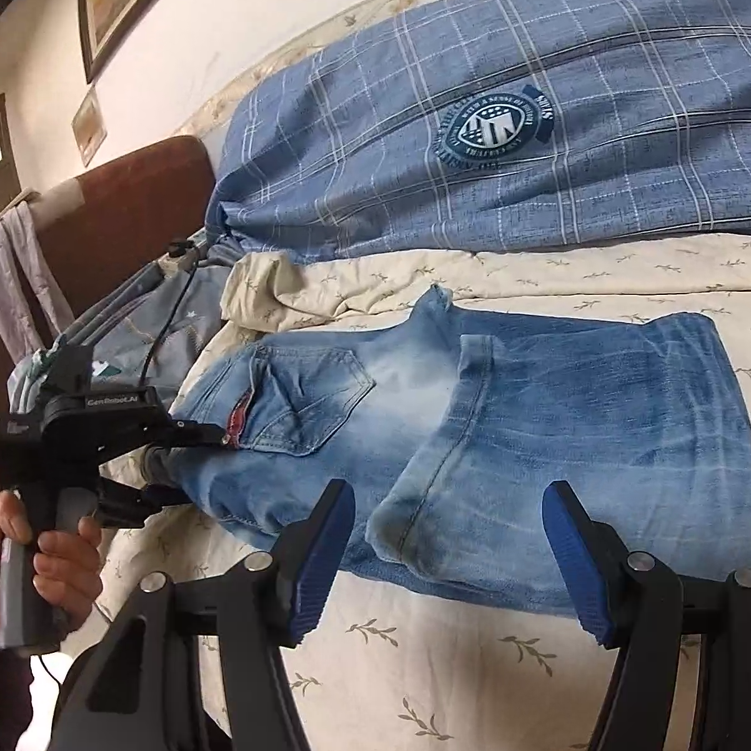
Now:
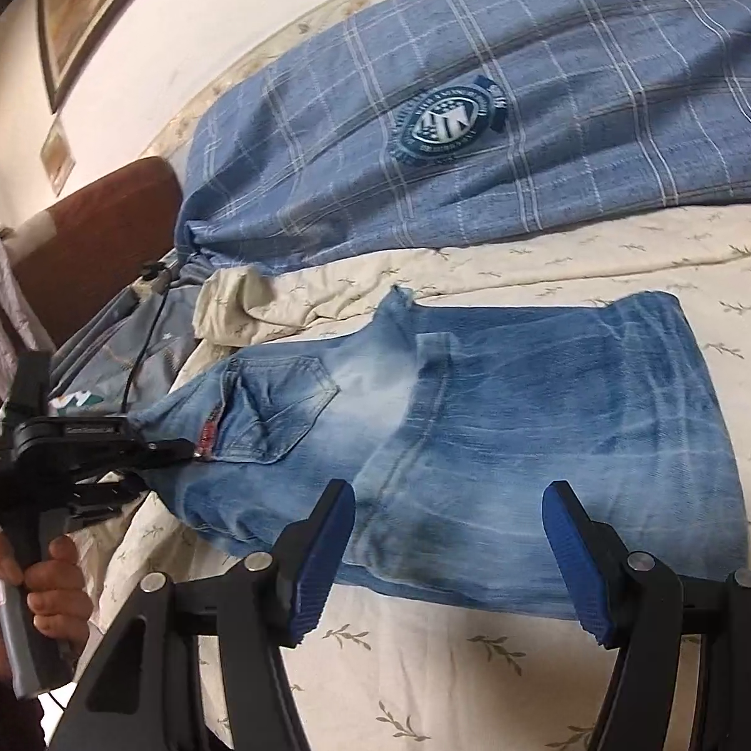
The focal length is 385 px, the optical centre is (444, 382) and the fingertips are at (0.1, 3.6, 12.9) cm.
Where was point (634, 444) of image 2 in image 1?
[673, 458]
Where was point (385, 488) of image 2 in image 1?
[431, 487]
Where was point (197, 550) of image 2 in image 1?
[213, 536]
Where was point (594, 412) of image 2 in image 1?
[636, 424]
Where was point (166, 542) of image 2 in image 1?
[179, 521]
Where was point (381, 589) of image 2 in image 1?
[416, 587]
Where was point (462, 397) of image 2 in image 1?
[504, 400]
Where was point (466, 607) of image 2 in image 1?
[501, 608]
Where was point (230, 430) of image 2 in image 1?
[259, 418]
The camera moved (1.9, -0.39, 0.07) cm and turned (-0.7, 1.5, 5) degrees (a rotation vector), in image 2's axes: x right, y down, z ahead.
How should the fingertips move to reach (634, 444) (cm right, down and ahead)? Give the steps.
In image 1: (673, 458)
Lens distortion: too large to triangulate
Depth ≈ 15.9 cm
Right of the camera ≈ 8.7 cm
Down from the camera ≈ 2.8 cm
From the fingertips = (right, down, depth) − fingertips = (8.7, 2.8, 15.9) − (0.1, 3.6, 12.9) = (8.6, -0.8, 3.0) cm
Between the fingers? no
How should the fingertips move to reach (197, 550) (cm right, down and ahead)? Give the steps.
In image 1: (213, 536)
Lens distortion: too large to triangulate
Depth ≈ 21.8 cm
Right of the camera ≈ -18.0 cm
Down from the camera ≈ 12.2 cm
From the fingertips = (right, down, depth) − fingertips = (-18.0, 12.2, 21.8) − (0.1, 3.6, 12.9) = (-18.1, 8.6, 8.9) cm
Between the fingers? no
